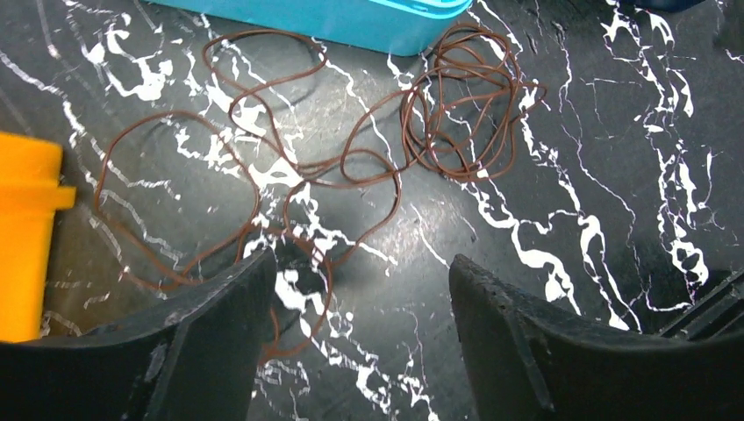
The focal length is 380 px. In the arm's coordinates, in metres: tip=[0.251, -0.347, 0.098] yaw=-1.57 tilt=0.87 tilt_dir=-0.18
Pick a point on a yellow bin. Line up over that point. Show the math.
Yellow bin: pixel (32, 193)
Where the gripper would land: (333, 239)
Gap right in the picture ≈ -0.135 m
Gap up in the picture ≈ 0.025 m
Picture right, in the arm's axes = (cos(yaw), sin(yaw)) = (cos(-1.57), sin(-1.57)) = (0.001, -1.000)
Picture up, in the arm's axes = (-sin(yaw), cos(yaw)) = (1.000, 0.001)
Move = gap right × picture right + gap up × picture up = -0.135 × (0.001, -1.000) + 0.025 × (1.000, 0.001) = (0.025, 0.135) m
New position = tip + move = (0.251, -0.347) + (0.025, 0.135) = (0.276, -0.212) m
Distance to move = √(0.025² + 0.135²) = 0.137 m
Lined up to begin with (within 0.02 m)? 0.137 ≥ 0.02, so no
